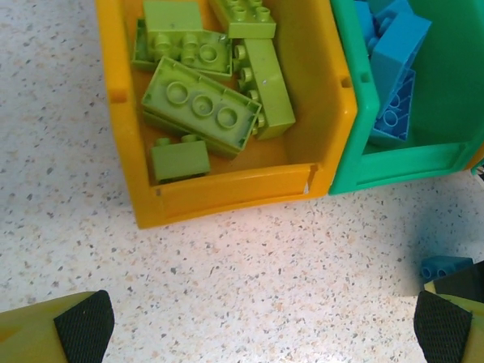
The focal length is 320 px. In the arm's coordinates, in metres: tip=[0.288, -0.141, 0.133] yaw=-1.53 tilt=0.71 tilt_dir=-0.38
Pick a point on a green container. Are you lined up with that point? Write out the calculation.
Green container: at (464, 92)
Spot straight below the gripper: (203, 275)
Error right in the picture ≈ 0.171 m
Error up in the picture ≈ 0.127 m
Picture right, in the arm's axes = (cos(yaw), sin(yaw)) = (cos(-1.53), sin(-1.53)) = (0.041, -0.999)
Picture up, in the arm's axes = (-sin(yaw), cos(yaw)) = (0.999, 0.041)
Move = error right · picture right + error up · picture up = 0.171 · (0.041, -0.999) + 0.127 · (0.999, 0.041) = (0.134, -0.166) m
Goal = tip + move = (0.288, -0.141) + (0.134, -0.166) = (0.422, -0.307) m
Length of the move = √(0.134² + (-0.166)²) = 0.213 m
Lined up (within 0.02 m)? 0.213 ≥ 0.02, so no
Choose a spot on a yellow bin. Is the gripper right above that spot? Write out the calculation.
Yellow bin: at (289, 168)
Spot straight below the gripper: (203, 275)
Error right in the picture ≈ 0.043 m
Error up in the picture ≈ 0.065 m
Picture right, in the arm's axes = (cos(yaw), sin(yaw)) = (cos(-1.53), sin(-1.53)) = (0.041, -0.999)
Picture up, in the arm's axes = (-sin(yaw), cos(yaw)) = (0.999, 0.041)
Move = error right · picture right + error up · picture up = 0.043 · (0.041, -0.999) + 0.065 · (0.999, 0.041) = (0.067, -0.040) m
Goal = tip + move = (0.288, -0.141) + (0.067, -0.040) = (0.355, -0.181) m
Length of the move = √(0.067² + (-0.040)²) = 0.078 m
Lined up (within 0.02 m)? 0.078 ≥ 0.02, so no
